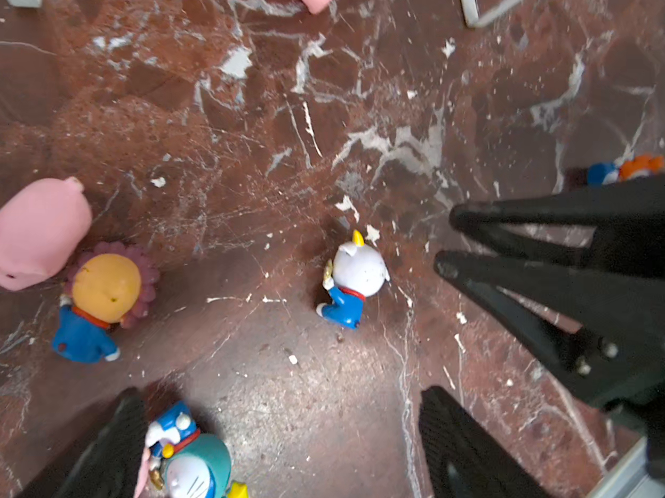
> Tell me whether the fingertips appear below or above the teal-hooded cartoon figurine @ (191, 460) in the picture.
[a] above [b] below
a
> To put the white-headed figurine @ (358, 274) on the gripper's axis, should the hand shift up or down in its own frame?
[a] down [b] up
a
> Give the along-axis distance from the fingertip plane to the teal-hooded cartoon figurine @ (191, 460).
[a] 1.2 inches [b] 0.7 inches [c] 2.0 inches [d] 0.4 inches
a
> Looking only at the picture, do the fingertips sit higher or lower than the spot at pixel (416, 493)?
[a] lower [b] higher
b
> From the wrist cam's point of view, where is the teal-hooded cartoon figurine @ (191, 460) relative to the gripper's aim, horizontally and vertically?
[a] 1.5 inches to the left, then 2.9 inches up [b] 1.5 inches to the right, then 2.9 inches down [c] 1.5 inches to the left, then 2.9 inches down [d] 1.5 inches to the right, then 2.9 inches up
c
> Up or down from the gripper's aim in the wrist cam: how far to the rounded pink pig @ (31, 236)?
0.5 inches up
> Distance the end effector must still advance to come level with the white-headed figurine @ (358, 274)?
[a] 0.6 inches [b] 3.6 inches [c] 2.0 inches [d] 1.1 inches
b
